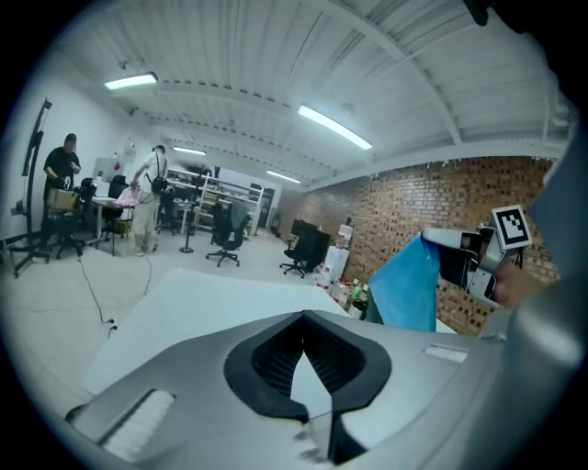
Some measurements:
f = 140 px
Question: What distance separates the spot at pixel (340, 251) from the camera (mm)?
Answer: 2433mm

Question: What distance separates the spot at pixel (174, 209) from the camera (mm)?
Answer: 2717mm

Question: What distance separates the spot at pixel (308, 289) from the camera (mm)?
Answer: 743mm

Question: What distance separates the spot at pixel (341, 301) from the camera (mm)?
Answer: 1796mm

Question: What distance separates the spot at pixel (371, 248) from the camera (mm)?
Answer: 2143mm

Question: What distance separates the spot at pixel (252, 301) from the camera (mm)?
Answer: 500mm

